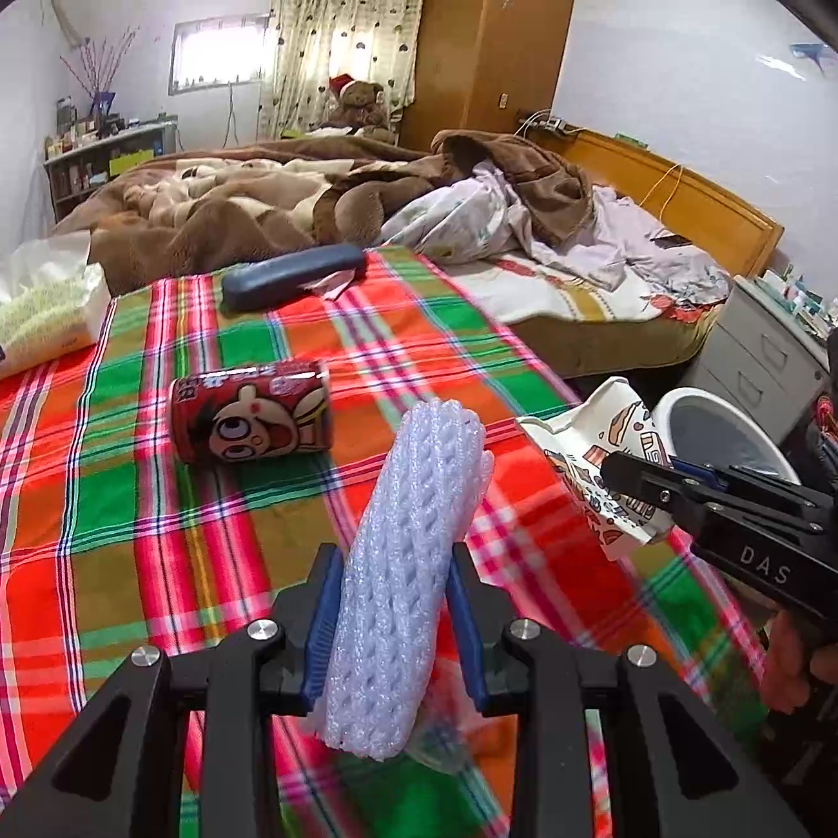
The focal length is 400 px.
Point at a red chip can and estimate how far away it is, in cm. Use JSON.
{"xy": [240, 414], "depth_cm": 18.0}
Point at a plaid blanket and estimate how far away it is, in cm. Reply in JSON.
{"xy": [62, 539], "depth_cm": 15.6}
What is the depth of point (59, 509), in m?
0.167
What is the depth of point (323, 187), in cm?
65.7
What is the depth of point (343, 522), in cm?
19.5
